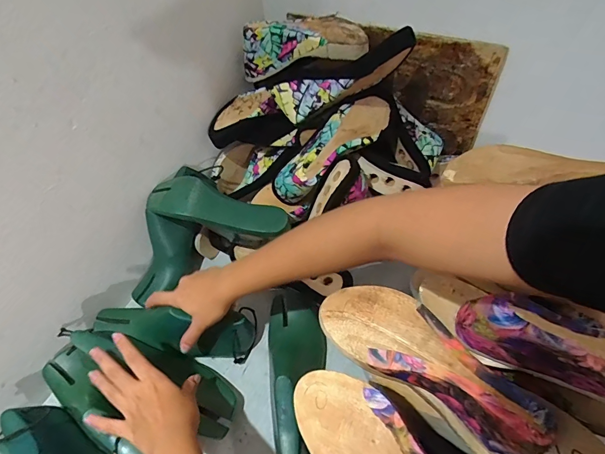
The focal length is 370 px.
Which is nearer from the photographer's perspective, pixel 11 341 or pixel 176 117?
pixel 11 341

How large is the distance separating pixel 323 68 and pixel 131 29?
0.286m

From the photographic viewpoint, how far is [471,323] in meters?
0.379

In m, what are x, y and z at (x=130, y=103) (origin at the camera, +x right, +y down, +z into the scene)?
(-0.238, -0.172, 0.506)

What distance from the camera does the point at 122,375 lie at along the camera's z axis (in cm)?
41.6

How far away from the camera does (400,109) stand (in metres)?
0.652

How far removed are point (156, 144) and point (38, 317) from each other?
293 millimetres

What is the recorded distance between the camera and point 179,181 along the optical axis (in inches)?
22.70

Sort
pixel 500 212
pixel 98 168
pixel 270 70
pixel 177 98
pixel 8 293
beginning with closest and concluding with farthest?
pixel 500 212, pixel 8 293, pixel 98 168, pixel 177 98, pixel 270 70

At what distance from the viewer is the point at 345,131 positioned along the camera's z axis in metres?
0.558

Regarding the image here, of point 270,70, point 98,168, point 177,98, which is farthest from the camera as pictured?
point 270,70

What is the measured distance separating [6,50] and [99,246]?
0.275 meters

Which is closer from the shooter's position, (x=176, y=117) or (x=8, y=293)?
(x=8, y=293)

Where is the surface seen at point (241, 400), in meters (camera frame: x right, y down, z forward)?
(-0.087, 0.246, 0.518)

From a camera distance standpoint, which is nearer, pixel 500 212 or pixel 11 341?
pixel 500 212

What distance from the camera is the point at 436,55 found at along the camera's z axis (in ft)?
1.934

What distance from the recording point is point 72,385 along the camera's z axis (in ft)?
1.682

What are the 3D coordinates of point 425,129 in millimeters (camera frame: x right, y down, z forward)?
(219, -175, 652)

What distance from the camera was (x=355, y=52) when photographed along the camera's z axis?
0.564 m

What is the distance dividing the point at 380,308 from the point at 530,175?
24.7 centimetres

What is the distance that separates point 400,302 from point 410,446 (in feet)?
0.386

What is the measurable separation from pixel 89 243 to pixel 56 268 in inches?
2.17

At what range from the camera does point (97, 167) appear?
498 mm
